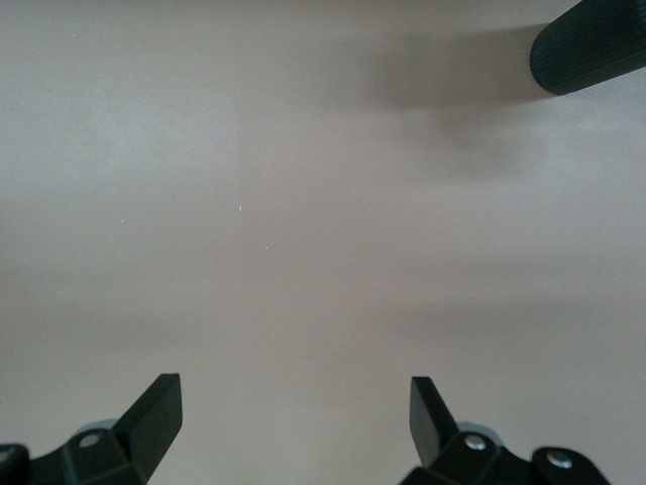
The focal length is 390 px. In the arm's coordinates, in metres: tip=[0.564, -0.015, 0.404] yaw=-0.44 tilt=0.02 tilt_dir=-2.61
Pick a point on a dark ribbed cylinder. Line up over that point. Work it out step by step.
Dark ribbed cylinder: at (596, 42)
Spot straight below the gripper: (318, 247)
Error right in the picture ~ 0.280 m
Error up in the picture ~ 0.224 m
Picture right, in the arm's axes = (cos(yaw), sin(yaw)) = (cos(-0.44), sin(-0.44)) = (0.905, -0.426)
Picture up, in the arm's axes = (-sin(yaw), cos(yaw)) = (0.426, 0.905)
Move = error right * picture right + error up * picture up = 0.280 * (0.905, -0.426) + 0.224 * (0.426, 0.905) = (0.349, 0.083) m
Target = tip + move = (0.564, -0.015) + (0.349, 0.083) = (0.913, 0.068) m
Distance to move = sqrt(0.349**2 + 0.083**2) = 0.359 m
Already lined up (within 0.02 m)? 0.359 >= 0.02, so no
